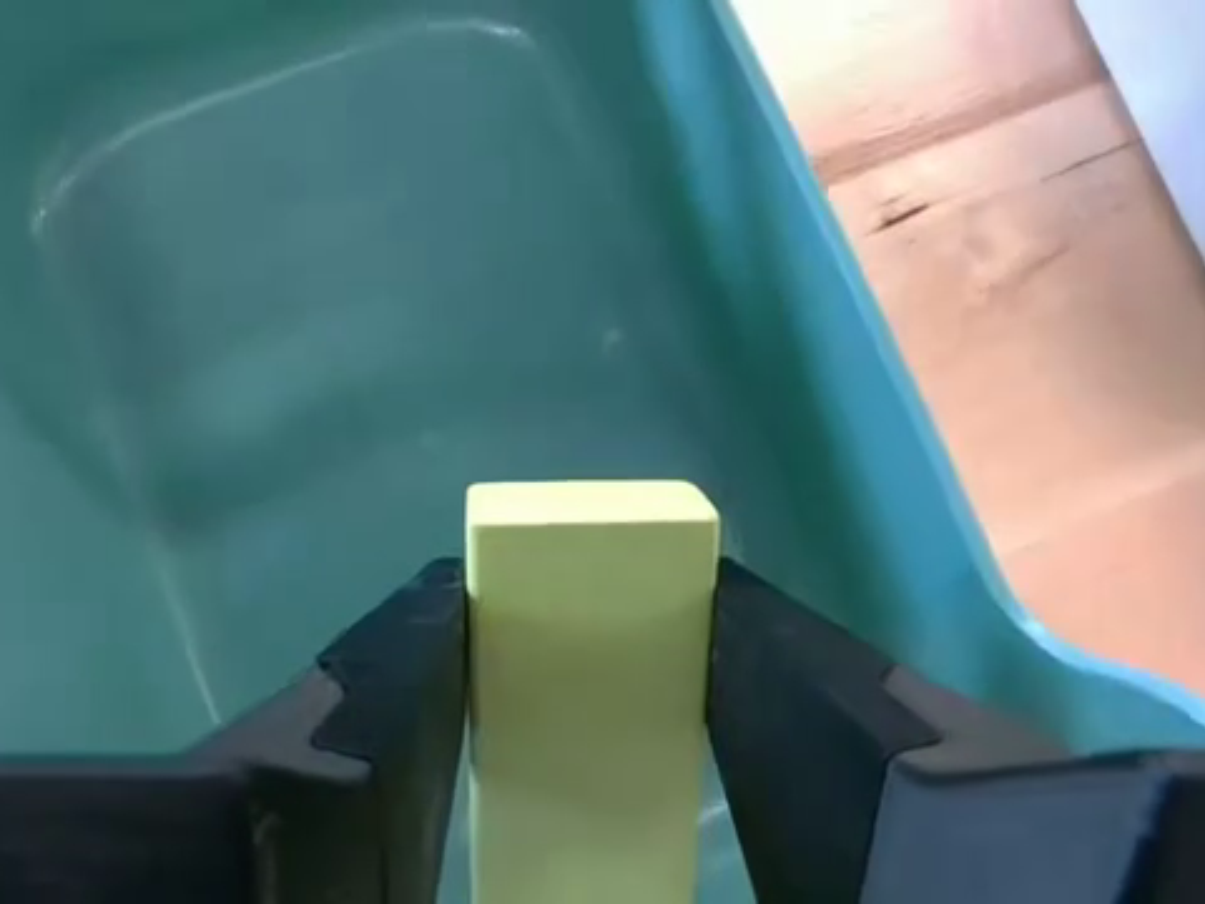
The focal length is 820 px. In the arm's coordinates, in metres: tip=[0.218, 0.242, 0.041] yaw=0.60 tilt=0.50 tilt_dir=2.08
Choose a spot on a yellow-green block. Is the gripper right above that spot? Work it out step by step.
Yellow-green block: pixel (591, 629)
Where the gripper would land: (587, 601)
Offset right in the picture ≈ -0.002 m
Offset up in the picture ≈ -0.002 m
Picture right, in the arm's axes = (cos(yaw), sin(yaw)) = (cos(0.60), sin(0.60)) = (0.825, 0.565)
Picture up, in the arm's axes = (-sin(yaw), cos(yaw)) = (-0.565, 0.825)
Move = offset right × picture right + offset up × picture up = -0.002 × (0.825, 0.565) + (-0.002) × (-0.565, 0.825) = (-0.001, -0.003) m
Target = tip + move = (0.218, 0.242) + (-0.001, -0.003) = (0.217, 0.239) m
Distance to move = √((-0.001)² + (-0.003)²) = 0.003 m
Lined up (within 0.02 m)? 0.003 < 0.02, so yes
